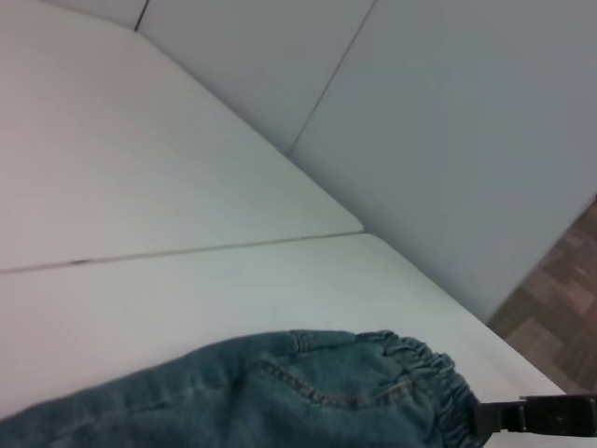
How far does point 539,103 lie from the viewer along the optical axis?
2.289ft

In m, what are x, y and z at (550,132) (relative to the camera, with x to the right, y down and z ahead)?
(0.313, -0.115, 0.695)

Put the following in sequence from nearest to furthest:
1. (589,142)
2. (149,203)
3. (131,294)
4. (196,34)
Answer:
1. (131,294)
2. (149,203)
3. (589,142)
4. (196,34)

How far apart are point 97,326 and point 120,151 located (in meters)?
0.277

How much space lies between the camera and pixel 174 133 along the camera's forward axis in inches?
28.45

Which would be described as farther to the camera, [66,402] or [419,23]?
[419,23]

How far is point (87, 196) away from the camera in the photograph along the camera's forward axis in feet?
1.601

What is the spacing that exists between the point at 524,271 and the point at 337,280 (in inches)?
10.70

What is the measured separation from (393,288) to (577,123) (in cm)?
29.3

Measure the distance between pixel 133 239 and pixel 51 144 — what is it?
14.1cm

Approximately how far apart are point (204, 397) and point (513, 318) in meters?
2.526

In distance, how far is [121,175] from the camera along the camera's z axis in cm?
55.2

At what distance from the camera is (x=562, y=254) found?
395.6 cm

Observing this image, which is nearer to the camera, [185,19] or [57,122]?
[57,122]

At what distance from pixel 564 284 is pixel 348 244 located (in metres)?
3.186

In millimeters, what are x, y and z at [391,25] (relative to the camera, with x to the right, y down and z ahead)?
(137, -278, 789)

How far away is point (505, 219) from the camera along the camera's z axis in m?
0.732

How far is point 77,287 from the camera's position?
387mm

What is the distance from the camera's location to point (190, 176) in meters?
0.633

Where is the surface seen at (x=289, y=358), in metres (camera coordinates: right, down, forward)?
(-0.002, 0.085, 0.366)

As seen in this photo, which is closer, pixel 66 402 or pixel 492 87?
pixel 66 402

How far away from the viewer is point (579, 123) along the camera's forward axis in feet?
2.225

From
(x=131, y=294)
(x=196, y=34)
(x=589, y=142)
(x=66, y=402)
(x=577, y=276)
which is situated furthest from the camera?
(x=577, y=276)
